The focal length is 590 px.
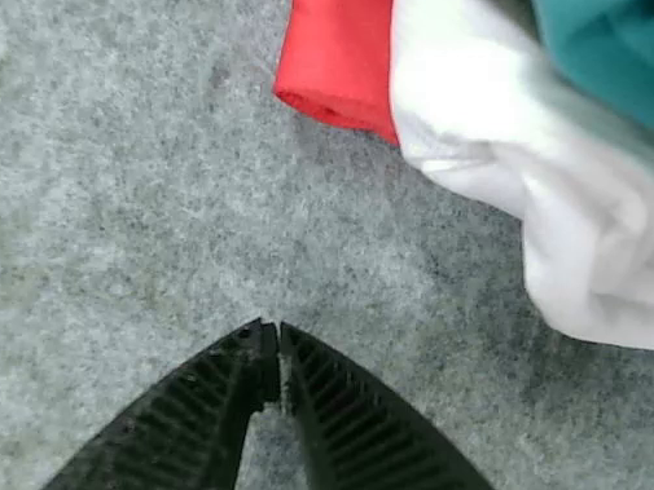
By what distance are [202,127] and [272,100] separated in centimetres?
1.7

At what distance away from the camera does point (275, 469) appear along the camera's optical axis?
5.14 inches

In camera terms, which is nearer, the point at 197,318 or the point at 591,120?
the point at 591,120

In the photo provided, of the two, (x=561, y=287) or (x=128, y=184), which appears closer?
(x=561, y=287)

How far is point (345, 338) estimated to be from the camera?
0.136 m

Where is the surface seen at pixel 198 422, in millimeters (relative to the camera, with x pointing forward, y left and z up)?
(97, 21, -30)

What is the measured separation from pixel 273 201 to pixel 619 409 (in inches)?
3.82

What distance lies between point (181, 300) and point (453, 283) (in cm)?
6.3

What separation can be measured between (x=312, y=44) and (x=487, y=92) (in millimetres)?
44

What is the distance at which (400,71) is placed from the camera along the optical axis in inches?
4.07

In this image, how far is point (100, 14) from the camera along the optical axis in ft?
0.438

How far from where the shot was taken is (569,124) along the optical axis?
8.8 centimetres

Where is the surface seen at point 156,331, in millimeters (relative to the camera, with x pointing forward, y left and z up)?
(130, 38, -19)

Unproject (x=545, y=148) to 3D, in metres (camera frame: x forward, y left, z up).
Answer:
(0.089, -0.032, 0.014)

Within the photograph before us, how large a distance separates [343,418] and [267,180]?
5.9 centimetres

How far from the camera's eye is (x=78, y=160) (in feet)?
0.428

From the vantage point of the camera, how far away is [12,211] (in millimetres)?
128

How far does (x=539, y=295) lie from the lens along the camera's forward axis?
10.9 centimetres

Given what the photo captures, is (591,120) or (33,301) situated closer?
(591,120)

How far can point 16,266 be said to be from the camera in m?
0.127
